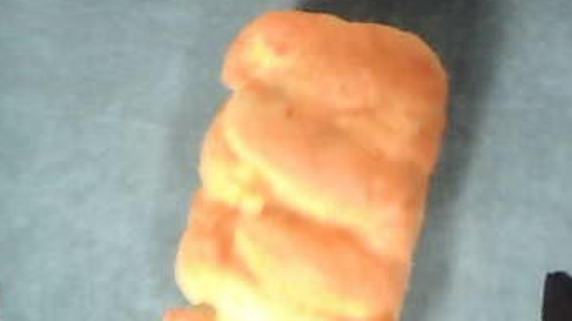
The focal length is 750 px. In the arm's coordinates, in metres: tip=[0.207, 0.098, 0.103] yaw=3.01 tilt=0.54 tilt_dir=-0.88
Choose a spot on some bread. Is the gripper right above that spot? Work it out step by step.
Bread: at (305, 233)
Where the gripper would land: (343, 259)
Offset right in the image ≈ -0.008 m
Offset up in the image ≈ 0.005 m
Image right, in the arm's axes = (cos(yaw), sin(yaw)) = (cos(3.01), sin(3.01)) = (-0.991, 0.131)
Image up, in the arm's axes = (-sin(yaw), cos(yaw)) = (-0.131, -0.991)
Move = offset right × image right + offset up × image up = -0.008 × (-0.991, 0.131) + 0.005 × (-0.131, -0.991) = (0.007, -0.006) m
Target = tip + move = (0.207, 0.098) + (0.007, -0.006) = (0.214, 0.092) m
Length of the move = √(0.007² + (-0.006)²) = 0.009 m
Lined up (within 0.02 m)? 0.009 < 0.02, so yes
